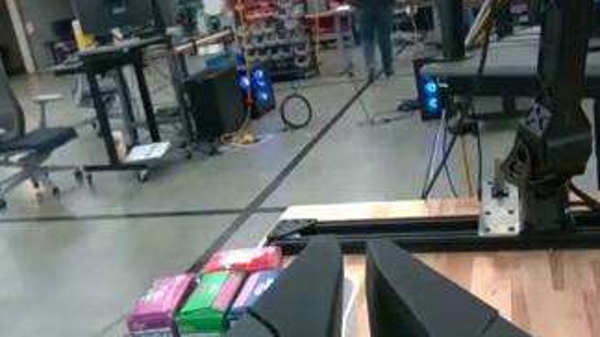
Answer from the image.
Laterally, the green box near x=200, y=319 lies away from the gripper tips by 3.4 inches to the left.
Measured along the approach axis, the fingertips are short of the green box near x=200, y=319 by 11.9 inches.
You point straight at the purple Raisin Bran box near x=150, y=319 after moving 5.1 inches to the left and 9.1 inches down.
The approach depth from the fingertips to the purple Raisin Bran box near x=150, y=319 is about 12.2 inches.
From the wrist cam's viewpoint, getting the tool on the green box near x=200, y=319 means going down.
